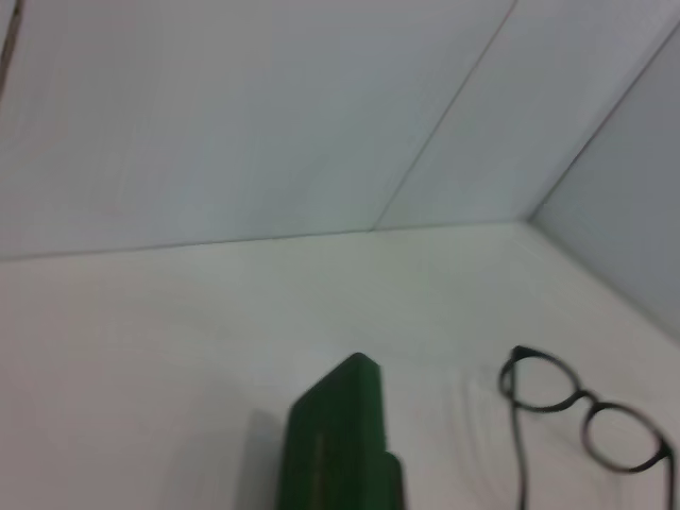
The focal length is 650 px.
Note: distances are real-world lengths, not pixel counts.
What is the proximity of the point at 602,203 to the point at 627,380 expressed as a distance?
0.931ft

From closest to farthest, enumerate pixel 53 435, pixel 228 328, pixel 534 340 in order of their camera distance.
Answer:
pixel 53 435 < pixel 228 328 < pixel 534 340

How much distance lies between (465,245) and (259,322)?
366 mm

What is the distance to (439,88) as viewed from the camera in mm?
549

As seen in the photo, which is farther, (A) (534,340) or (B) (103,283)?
(A) (534,340)

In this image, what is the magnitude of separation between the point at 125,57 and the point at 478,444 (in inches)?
13.69

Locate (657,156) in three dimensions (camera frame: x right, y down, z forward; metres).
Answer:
(0.405, -0.127, 0.819)

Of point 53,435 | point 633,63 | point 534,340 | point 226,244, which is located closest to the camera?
point 53,435

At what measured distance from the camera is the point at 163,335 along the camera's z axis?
0.410m

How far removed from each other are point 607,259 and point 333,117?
54.9 centimetres

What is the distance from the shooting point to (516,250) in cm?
82.7

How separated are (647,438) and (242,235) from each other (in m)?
0.412

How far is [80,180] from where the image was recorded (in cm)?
37.9

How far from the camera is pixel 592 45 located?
2.230 feet

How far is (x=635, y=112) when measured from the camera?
826mm

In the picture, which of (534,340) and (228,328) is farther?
(534,340)

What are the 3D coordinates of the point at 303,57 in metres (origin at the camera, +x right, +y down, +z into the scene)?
(-0.019, -0.130, 0.420)

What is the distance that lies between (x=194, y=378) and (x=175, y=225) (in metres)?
0.121

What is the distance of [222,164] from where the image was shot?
0.444 metres

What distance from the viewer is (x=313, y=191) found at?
21.29 inches

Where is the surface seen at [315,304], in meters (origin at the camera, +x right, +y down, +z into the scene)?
(-0.015, 0.037, 0.516)

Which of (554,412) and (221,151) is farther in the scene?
(554,412)

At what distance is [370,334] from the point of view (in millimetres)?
519
